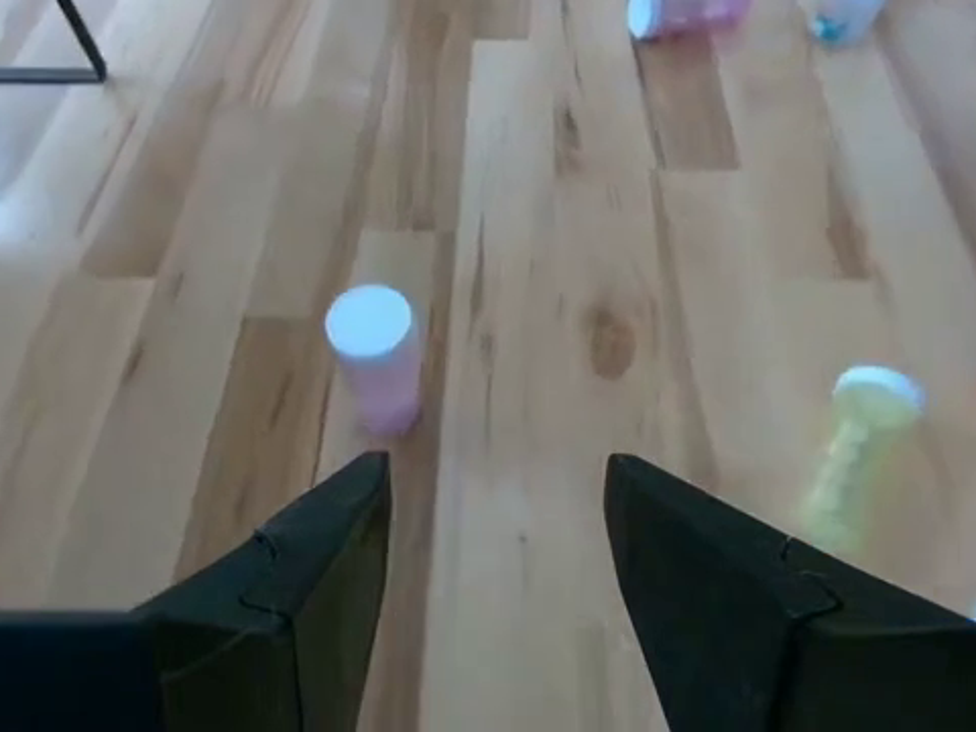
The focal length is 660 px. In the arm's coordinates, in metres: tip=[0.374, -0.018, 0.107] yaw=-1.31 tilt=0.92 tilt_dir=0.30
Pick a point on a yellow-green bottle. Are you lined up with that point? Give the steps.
Yellow-green bottle: pixel (852, 448)
Going straight down, the gripper lands at: (502, 632)
Offset right in the image: about 0.128 m
Offset up in the image: about 0.060 m
Image right, in the arm's axes = (cos(yaw), sin(yaw)) = (cos(-1.31), sin(-1.31)) = (0.258, -0.966)
Image up, in the arm's axes = (-sin(yaw), cos(yaw)) = (0.966, 0.258)
Move = offset right * image right + offset up * image up = 0.128 * (0.258, -0.966) + 0.060 * (0.966, 0.258) = (0.091, -0.108) m
Target = tip + move = (0.374, -0.018) + (0.091, -0.108) = (0.465, -0.126) m
Length of the move = sqrt(0.091^2 + (-0.108)^2) = 0.141 m
Lined up (within 0.02 m)? 0.141 >= 0.02, so no
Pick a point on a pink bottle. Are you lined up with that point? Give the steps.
Pink bottle: pixel (369, 352)
Going straight down, the gripper lands at: (502, 632)
Offset right in the image: about -0.036 m
Offset up in the image: about 0.066 m
Image right, in the arm's axes = (cos(yaw), sin(yaw)) = (cos(-1.31), sin(-1.31)) = (0.258, -0.966)
Image up, in the arm's axes = (-sin(yaw), cos(yaw)) = (0.966, 0.258)
Move = offset right * image right + offset up * image up = -0.036 * (0.258, -0.966) + 0.066 * (0.966, 0.258) = (0.054, 0.052) m
Target = tip + move = (0.374, -0.018) + (0.054, 0.052) = (0.428, 0.034) m
Length of the move = sqrt(0.054^2 + 0.052^2) = 0.075 m
Lined up (within 0.02 m)? 0.075 >= 0.02, so no
